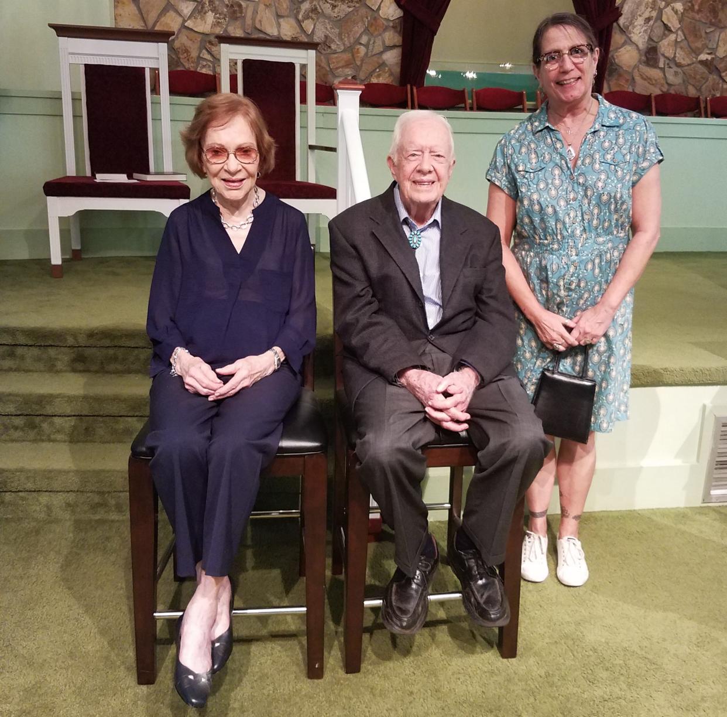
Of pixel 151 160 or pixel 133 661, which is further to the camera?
pixel 151 160

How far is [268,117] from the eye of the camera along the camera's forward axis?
4129 mm

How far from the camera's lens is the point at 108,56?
13.1ft

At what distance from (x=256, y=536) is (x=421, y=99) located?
185 inches

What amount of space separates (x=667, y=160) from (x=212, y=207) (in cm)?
445

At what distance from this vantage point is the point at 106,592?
6.71 feet

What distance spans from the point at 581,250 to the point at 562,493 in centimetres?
77

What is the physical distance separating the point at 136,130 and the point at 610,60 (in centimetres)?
469

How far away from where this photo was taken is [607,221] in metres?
1.96

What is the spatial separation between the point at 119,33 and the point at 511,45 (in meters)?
4.69

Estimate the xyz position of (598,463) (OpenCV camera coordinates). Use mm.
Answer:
(845, 376, 2592)

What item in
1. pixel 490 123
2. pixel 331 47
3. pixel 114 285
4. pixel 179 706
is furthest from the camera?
pixel 331 47

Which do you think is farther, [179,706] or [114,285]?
[114,285]

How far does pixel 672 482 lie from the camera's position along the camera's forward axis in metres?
2.64

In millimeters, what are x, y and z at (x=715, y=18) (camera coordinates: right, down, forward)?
(3358, -3246, 6887)

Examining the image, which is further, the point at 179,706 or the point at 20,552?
the point at 20,552

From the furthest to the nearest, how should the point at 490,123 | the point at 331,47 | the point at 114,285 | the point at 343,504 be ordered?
the point at 331,47 > the point at 490,123 > the point at 114,285 > the point at 343,504

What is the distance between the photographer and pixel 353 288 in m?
1.83

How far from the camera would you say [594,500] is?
2619mm

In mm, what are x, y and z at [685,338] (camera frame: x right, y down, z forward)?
(1346, -85, 3018)

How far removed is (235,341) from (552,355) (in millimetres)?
893

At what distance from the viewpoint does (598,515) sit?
8.55 feet

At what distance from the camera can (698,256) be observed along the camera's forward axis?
17.4ft
